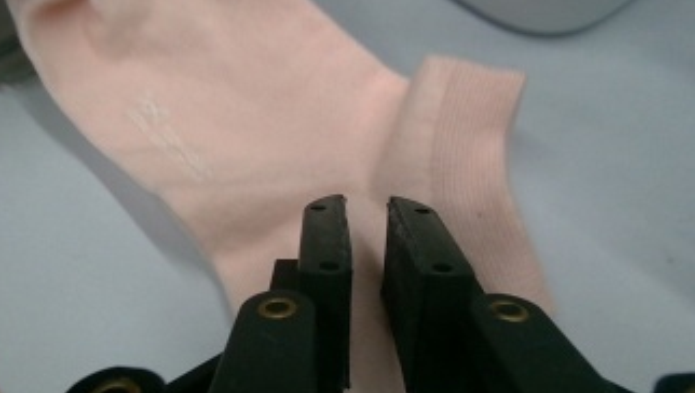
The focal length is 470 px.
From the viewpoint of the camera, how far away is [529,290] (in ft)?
0.349

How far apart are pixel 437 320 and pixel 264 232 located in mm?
56

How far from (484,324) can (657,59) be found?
139 millimetres

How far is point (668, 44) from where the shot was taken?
0.163 meters

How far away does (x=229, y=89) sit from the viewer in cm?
14.5

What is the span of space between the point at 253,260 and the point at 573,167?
96mm

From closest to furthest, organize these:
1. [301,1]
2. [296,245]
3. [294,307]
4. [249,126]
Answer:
[294,307]
[296,245]
[249,126]
[301,1]

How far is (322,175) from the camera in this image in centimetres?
12.3

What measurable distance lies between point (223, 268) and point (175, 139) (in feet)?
0.152

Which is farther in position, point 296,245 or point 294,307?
point 296,245

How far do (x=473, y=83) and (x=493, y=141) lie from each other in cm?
1.8

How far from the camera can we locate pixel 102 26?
157 millimetres

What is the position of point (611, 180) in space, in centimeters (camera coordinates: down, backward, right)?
(-0.4, -13.7, 7.5)

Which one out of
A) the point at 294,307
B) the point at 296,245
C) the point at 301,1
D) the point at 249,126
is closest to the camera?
the point at 294,307

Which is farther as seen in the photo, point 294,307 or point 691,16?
point 691,16

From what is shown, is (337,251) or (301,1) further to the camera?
(301,1)

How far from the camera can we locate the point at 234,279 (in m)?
0.111

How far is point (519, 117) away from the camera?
149mm

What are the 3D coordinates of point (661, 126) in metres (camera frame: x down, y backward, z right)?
(-0.021, -0.146, 0.095)

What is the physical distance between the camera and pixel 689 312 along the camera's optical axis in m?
0.118

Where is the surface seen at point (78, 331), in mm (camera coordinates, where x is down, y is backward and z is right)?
(36, -119, -71)

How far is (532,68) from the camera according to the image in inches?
6.27

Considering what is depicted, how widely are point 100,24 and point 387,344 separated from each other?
0.464ft
